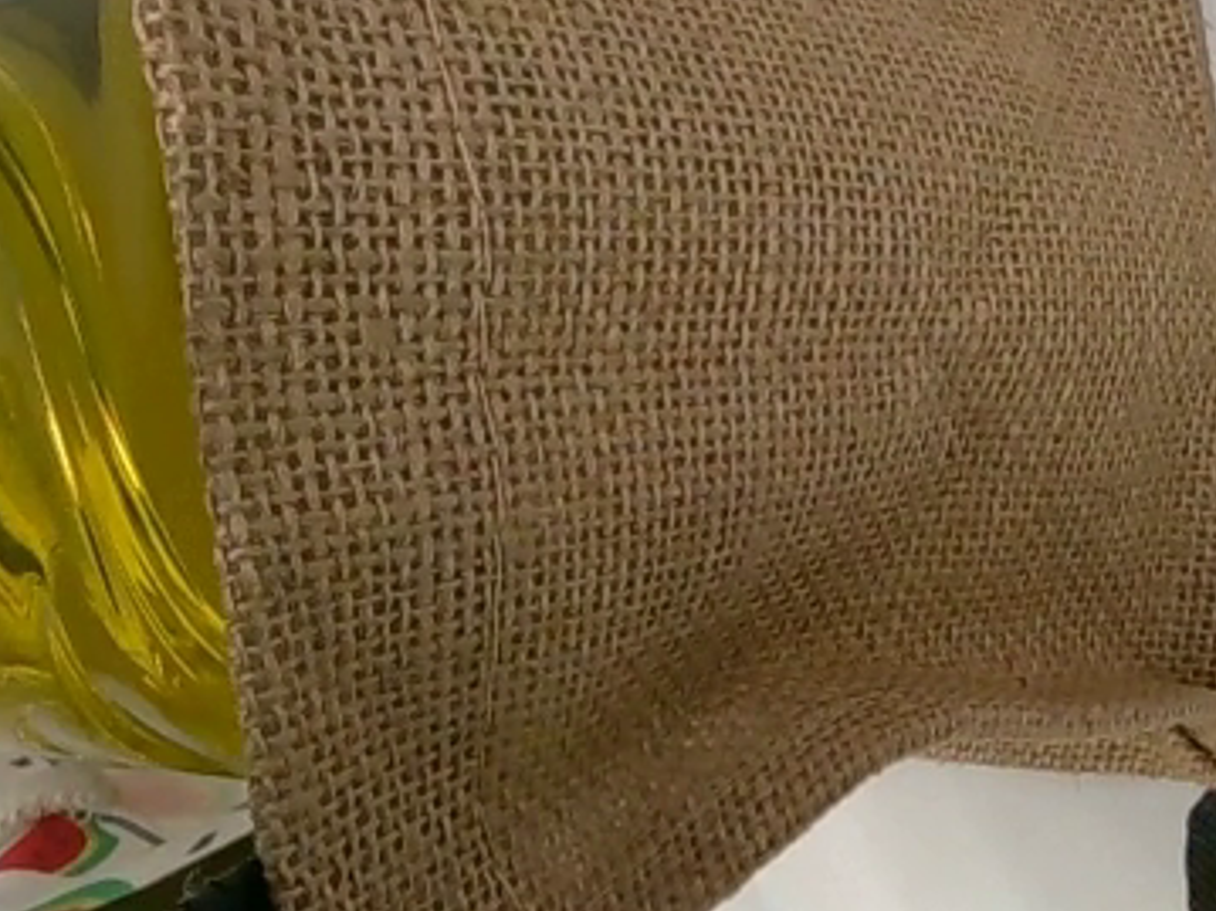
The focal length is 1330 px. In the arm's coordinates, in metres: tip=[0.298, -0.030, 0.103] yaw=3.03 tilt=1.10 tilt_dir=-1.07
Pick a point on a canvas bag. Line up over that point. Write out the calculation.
Canvas bag: at (699, 204)
Spot straight below the gripper: (1170, 747)
Offset right in the image ≈ 0.005 m, ignoring height (the point only appears left of the landing spot because of the viewpoint)
Offset up in the image ≈ 0.063 m
Image right, in the arm's axes = (cos(yaw), sin(yaw)) = (cos(3.03), sin(3.03)) = (-0.994, 0.111)
Image up, in the arm's axes = (-sin(yaw), cos(yaw)) = (-0.111, -0.994)
Move = offset right × image right + offset up × image up = 0.005 × (-0.994, 0.111) + 0.063 × (-0.111, -0.994) = (-0.012, -0.062) m
Target = tip + move = (0.298, -0.030) + (-0.012, -0.062) = (0.286, -0.092) m
Distance to move = √((-0.012)² + (-0.062)²) = 0.063 m
Already lined up (within 0.02 m)? 0.063 ≥ 0.02, so no
